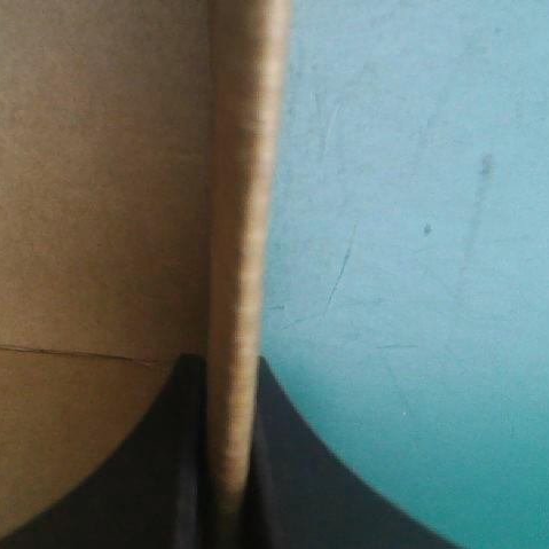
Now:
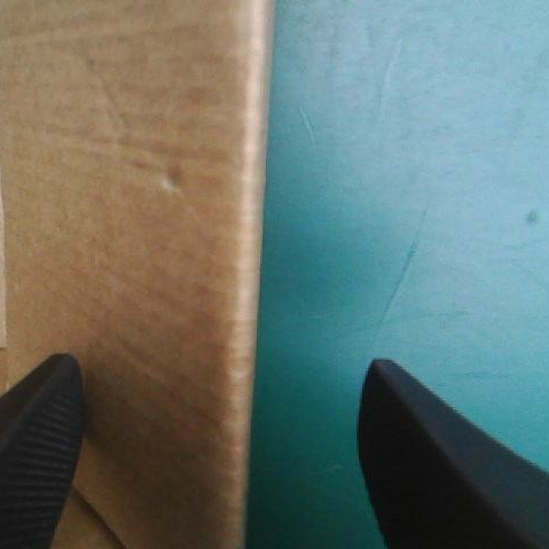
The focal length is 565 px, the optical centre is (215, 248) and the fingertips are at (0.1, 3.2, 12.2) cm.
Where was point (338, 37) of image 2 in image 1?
[294, 100]
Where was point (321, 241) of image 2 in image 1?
[283, 249]
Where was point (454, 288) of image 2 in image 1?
[376, 282]
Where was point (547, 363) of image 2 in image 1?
[440, 335]
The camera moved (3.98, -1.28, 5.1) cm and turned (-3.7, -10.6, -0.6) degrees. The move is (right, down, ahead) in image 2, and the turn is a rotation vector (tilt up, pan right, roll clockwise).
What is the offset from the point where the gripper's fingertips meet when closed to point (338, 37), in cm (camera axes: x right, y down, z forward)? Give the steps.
In image 1: (294, 100)
Lens distortion: small
Without the rotation = (294, 100) rotated by (3.7, 10.6, 0.6) degrees = (409, 54)
Parallax in x = 409 − 338 = 71 px
Pixels from centre = 409 − 215 = 194 px
Depth = (focal length × move right − pixels from centre × move ahead) / parallax = (565 × 3.98 − 194 × 5.1) / 71 = (2248.7 − 989.4) / 71 = 1259.3 / 71 = 17.7 cm
Right of the camera = (x − centre x) × depth / focal length = (338 − 215) × 17.7 / 565 = 3.9 cm
Down from the camera = (y − centre y) × depth / focal length = (37 − 248) × 17.7 / 565 = -6.6 cm
Offset = (right, down, depth) − fingertips = (3.9, -6.6, 17.7) − (0.1, 3.2, 12.2) = (3.8, -9.8, 5.5) cm
Is that point where the fingertips would close? no
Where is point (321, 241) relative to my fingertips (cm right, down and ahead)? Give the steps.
In image 1: (283, 249)
Lens distortion: small
Without the rotation = (283, 249) rotated by (3.7, 10.6, 0.6) degrees = (393, 213)
Parallax in x = 393 − 321 = 72 px
Pixels from centre = 393 − 215 = 178 px
Depth = (focal length × move right − pixels from centre × move ahead) / parallax = (565 × 3.98 − 178 × 5.1) / 72 = (2248.7 − 907.8) / 72 = 1340.9 / 72 = 18.6 cm
Right of the camera = (x − centre x) × depth / focal length = (321 − 215) × 18.6 / 565 = 3.5 cm
Down from the camera = (y − centre y) × depth / focal length = (241 − 248) × 18.6 / 565 = -0.2 cm
Offset = (right, down, depth) − fingertips = (3.5, -0.2, 18.6) − (0.1, 3.2, 12.2) = (3.4, -3.4, 6.4) cm
Is that point where the fingertips would close? no
